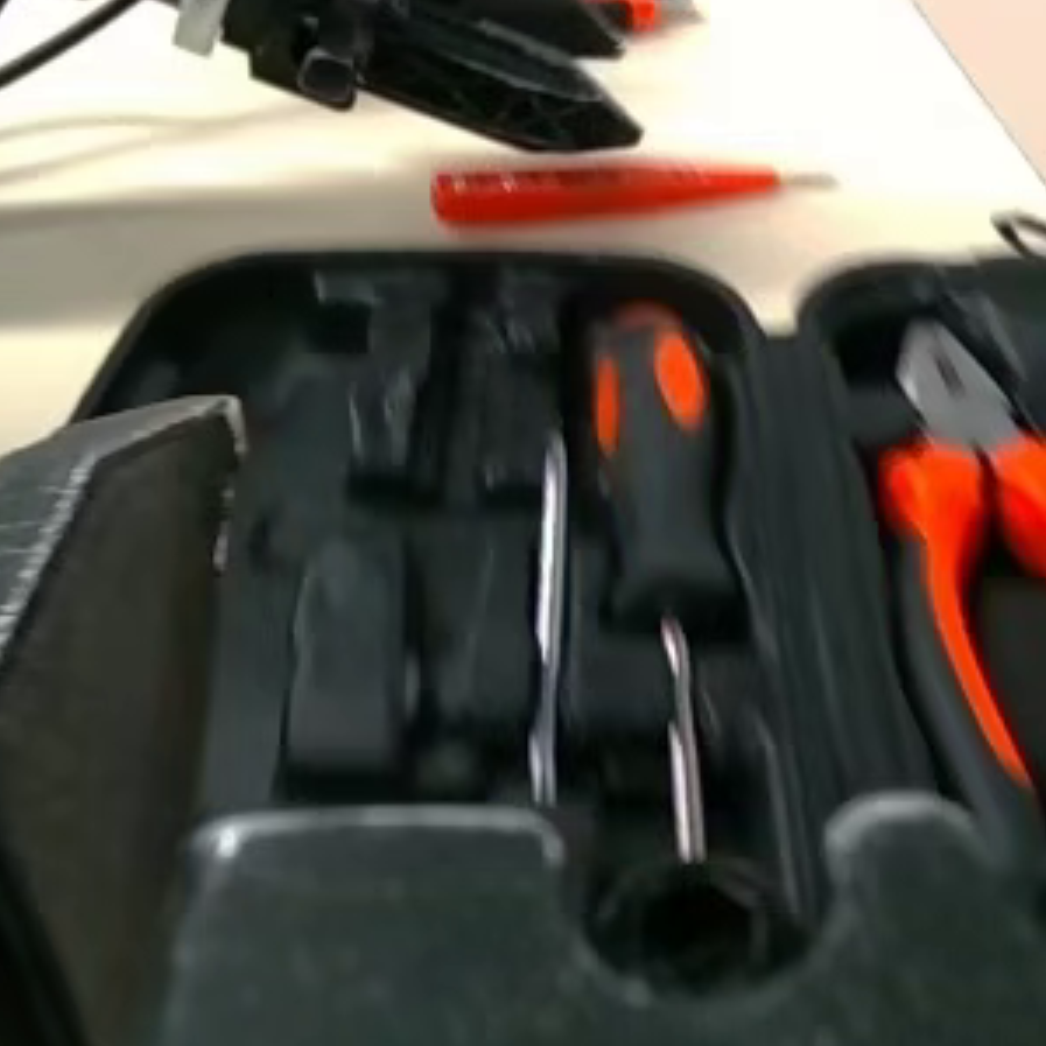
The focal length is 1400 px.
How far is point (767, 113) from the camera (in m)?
0.479
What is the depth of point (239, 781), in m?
0.237
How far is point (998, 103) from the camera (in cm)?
49.8
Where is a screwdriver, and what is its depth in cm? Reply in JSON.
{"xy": [648, 365], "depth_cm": 30.3}
